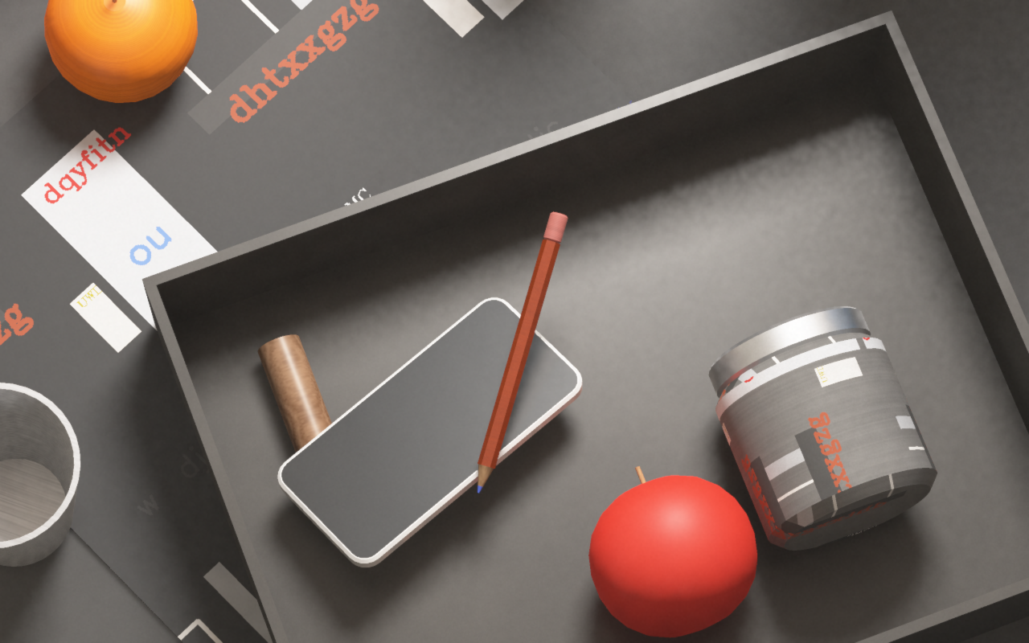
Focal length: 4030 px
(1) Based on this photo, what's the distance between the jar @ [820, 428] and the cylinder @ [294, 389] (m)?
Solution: 0.3 m
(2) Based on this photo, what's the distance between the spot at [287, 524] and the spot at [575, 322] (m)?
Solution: 0.2 m
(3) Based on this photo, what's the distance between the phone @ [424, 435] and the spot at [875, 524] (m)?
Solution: 0.2 m
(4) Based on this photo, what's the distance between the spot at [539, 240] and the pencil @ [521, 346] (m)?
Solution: 0.1 m
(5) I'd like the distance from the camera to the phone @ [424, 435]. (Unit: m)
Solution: 2.0 m
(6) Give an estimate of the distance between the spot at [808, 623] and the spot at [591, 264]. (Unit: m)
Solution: 0.2 m
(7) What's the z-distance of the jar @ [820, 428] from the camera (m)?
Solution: 1.9 m
